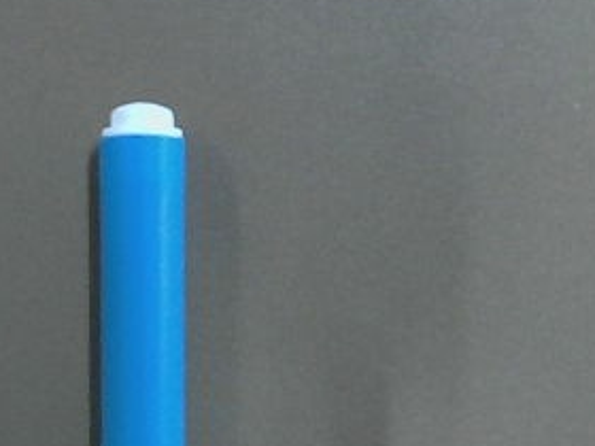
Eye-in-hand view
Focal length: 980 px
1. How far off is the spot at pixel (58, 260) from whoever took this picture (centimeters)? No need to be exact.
19
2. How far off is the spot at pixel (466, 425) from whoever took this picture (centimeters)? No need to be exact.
20
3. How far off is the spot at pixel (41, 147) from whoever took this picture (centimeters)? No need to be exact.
19
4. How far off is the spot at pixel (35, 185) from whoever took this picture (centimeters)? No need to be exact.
19
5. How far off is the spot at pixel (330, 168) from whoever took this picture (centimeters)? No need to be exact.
19
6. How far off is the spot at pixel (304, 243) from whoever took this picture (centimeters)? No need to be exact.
19
